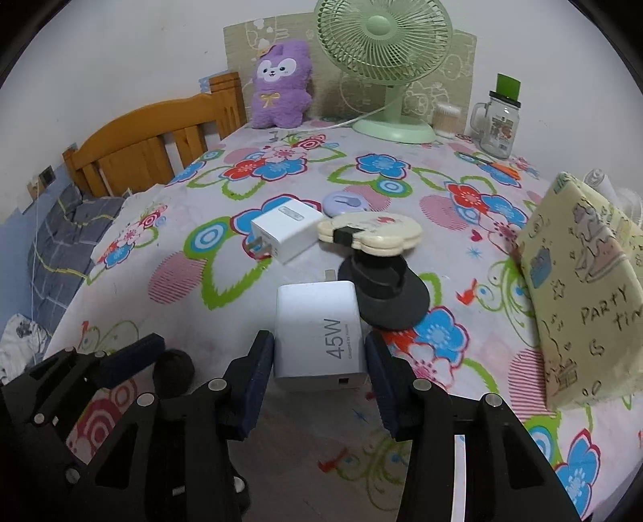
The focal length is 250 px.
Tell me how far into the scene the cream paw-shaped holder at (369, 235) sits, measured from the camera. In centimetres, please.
15.9

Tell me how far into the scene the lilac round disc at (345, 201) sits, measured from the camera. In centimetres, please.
22.7

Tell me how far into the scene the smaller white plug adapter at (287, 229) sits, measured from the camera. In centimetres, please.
17.9

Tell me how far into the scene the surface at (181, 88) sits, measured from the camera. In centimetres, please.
45.8

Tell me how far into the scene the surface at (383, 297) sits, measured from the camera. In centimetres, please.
15.7

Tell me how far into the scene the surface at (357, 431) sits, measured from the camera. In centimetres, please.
10.9

